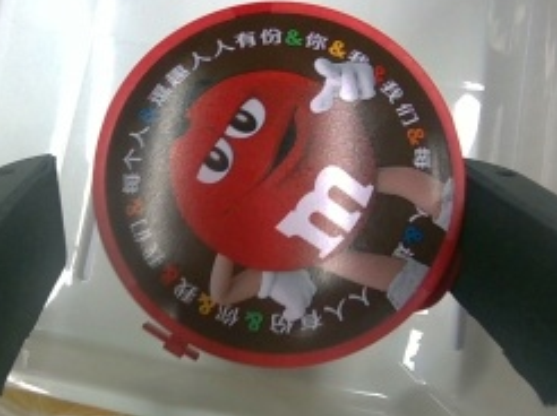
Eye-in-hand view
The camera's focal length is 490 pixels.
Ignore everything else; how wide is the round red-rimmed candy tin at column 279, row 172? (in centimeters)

roughly 6.1 centimeters

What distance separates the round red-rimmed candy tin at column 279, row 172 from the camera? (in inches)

3.3 inches.

